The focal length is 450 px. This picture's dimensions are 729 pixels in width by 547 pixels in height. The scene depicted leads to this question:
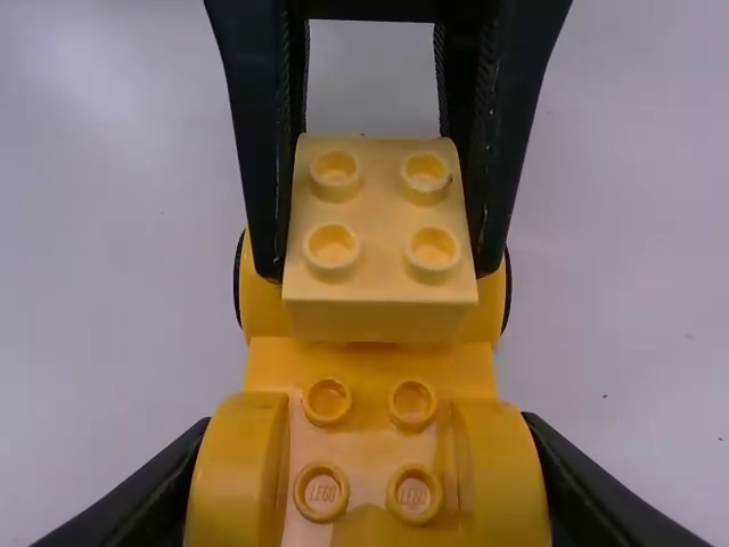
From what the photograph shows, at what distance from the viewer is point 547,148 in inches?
6.18

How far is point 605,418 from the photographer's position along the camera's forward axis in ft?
0.37

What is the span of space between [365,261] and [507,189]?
27 millimetres

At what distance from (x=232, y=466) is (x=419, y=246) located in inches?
1.86

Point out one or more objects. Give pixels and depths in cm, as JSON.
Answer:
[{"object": "small block", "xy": [378, 275], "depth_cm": 7.5}]

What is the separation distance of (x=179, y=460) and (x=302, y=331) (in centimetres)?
3.0

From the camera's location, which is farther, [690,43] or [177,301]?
[690,43]

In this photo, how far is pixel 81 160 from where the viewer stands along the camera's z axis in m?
0.16

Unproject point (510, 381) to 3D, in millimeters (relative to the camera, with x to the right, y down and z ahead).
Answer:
(38, 27, 118)

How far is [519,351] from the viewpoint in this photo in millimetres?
122

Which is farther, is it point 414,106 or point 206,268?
point 414,106

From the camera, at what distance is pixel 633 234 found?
0.460ft

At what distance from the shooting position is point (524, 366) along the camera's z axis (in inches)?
4.72

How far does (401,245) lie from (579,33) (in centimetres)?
17.1

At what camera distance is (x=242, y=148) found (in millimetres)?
70

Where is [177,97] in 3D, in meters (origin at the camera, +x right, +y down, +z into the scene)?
(-0.074, -0.071, 0.175)

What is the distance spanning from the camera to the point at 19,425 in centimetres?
11.4

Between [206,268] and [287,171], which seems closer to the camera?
[287,171]
